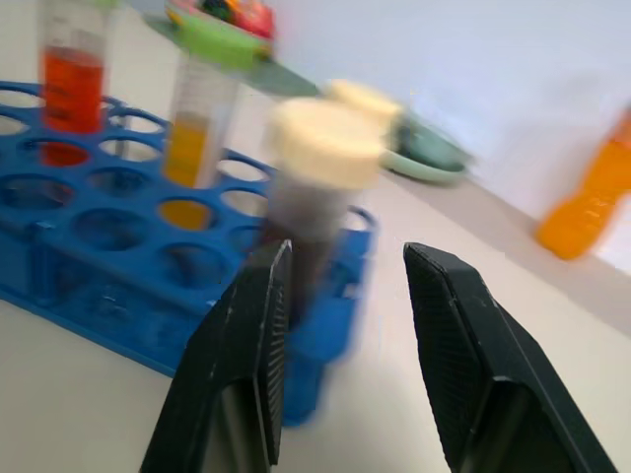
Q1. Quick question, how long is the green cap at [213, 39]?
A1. 3.2 cm.

